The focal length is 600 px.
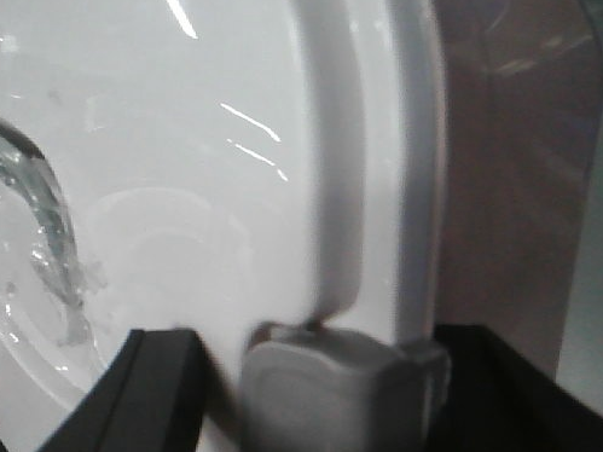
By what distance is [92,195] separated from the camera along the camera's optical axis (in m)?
0.125

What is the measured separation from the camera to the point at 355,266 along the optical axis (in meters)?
0.088

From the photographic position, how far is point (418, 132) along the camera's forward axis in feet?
0.270

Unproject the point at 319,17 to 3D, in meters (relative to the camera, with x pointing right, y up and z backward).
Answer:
(0.002, 0.028, -0.080)

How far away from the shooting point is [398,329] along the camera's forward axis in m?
0.088

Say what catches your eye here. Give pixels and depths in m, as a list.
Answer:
- lid (191, 117): 0.098 m

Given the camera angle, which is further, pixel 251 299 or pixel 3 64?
pixel 3 64

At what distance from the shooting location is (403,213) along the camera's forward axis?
0.278 ft

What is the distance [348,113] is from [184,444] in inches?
2.09

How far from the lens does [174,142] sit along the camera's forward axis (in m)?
0.102

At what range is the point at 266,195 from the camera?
0.299 ft

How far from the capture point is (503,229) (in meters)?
0.128

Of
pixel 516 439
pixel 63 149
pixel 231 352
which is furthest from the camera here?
pixel 63 149

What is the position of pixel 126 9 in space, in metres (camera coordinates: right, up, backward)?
(-0.030, 0.037, -0.101)

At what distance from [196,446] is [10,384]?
0.156 metres

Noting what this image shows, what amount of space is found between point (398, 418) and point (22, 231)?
0.375ft

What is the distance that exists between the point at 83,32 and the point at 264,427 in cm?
7.7

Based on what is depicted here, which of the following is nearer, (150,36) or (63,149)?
(150,36)
